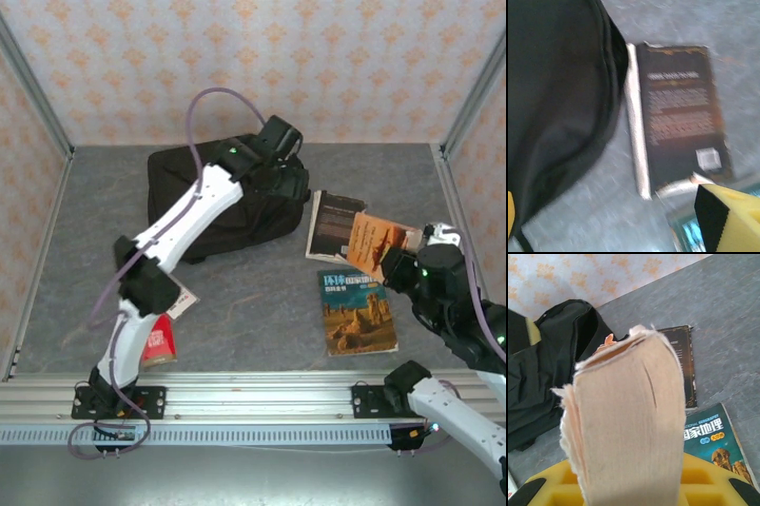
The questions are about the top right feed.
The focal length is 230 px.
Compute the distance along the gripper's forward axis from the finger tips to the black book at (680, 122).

0.228 metres

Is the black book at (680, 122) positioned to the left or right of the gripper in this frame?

right

